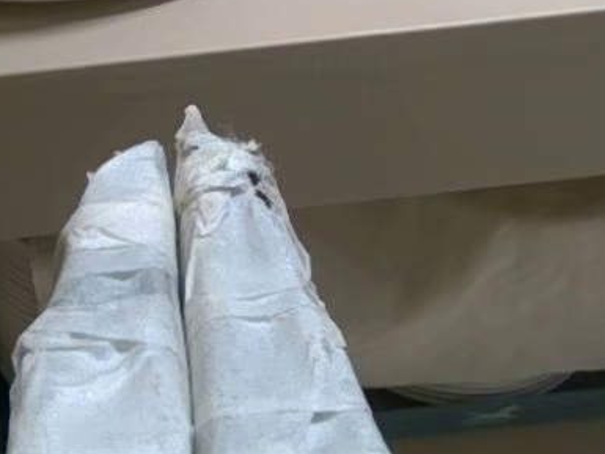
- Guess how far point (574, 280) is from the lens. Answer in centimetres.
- 69.3 cm.
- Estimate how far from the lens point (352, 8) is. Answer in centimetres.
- 38.6 cm.
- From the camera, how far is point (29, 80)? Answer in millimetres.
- 355 mm.
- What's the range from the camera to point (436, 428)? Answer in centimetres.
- 80.0 cm.
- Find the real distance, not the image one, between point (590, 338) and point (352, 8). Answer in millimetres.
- 428 mm.
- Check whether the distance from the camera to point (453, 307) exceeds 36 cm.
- Yes.
